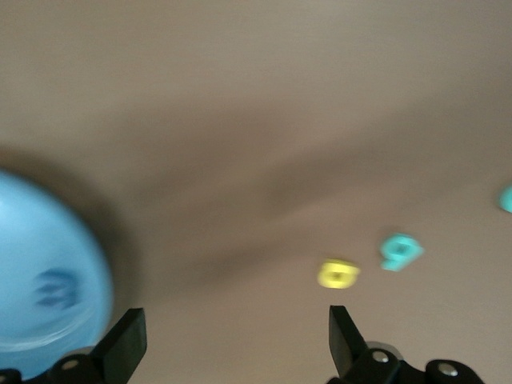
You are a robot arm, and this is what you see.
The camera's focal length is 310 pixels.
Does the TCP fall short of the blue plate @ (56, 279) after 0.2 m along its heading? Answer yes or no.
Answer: No.
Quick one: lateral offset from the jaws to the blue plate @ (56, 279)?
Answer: Left by 6.1 in.
